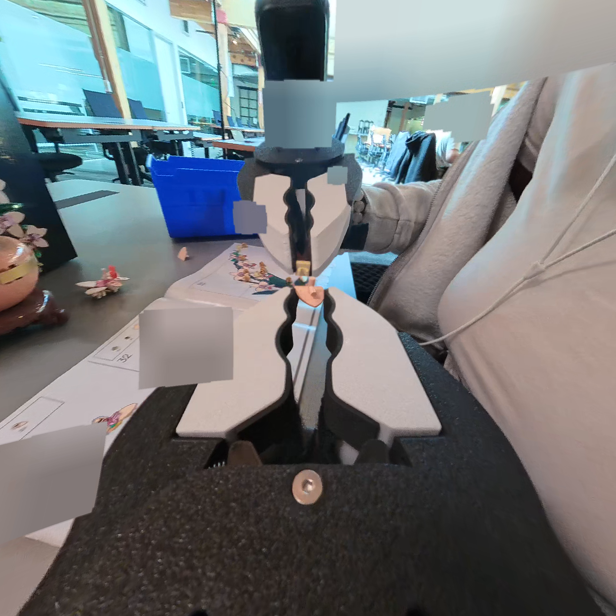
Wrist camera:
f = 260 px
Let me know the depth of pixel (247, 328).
The camera is 10 centimeters from pixel (247, 328).

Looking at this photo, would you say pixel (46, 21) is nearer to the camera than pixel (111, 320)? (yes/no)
no

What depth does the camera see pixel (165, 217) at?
Its depth is about 40 centimeters.

